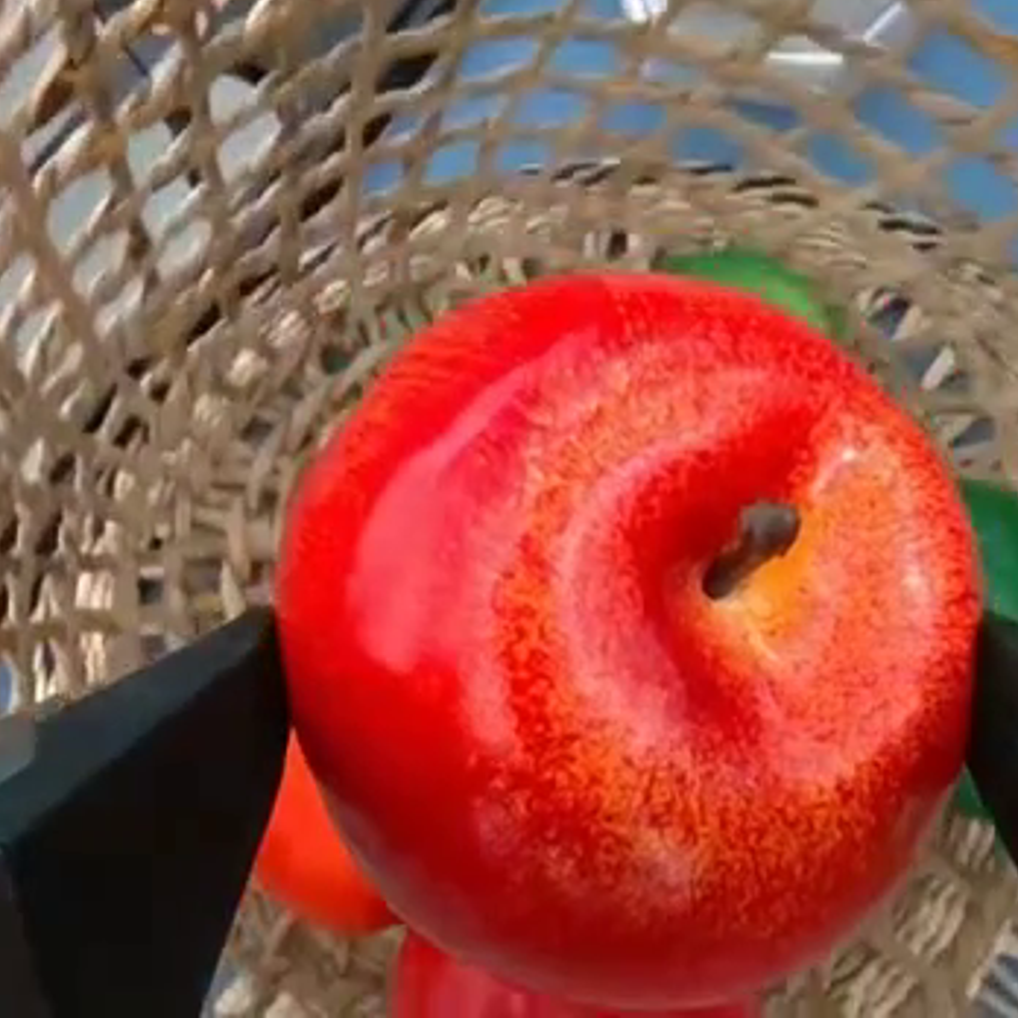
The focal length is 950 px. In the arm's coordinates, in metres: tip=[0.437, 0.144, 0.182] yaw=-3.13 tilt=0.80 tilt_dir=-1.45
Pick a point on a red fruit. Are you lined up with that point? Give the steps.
Red fruit: pixel (633, 759)
Spot straight below the gripper: (622, 666)
Offset right in the image ≈ 0.002 m
Offset up in the image ≈ -0.014 m
Image right, in the arm's axes = (cos(yaw), sin(yaw)) = (cos(-3.13), sin(-3.13)) = (-1.000, -0.012)
Image up, in the arm's axes = (-sin(yaw), cos(yaw)) = (0.012, -1.000)
Move = offset right · image right + offset up · image up = 0.002 · (-1.000, -0.012) + (-0.014) · (0.012, -1.000) = (-0.002, 0.014) m
Goal = tip + move = (0.437, 0.144) + (-0.002, 0.014) = (0.435, 0.158) m
Length of the move = √((-0.002)² + 0.014²) = 0.014 m
Lined up (within 0.02 m)? 0.014 < 0.02, so yes
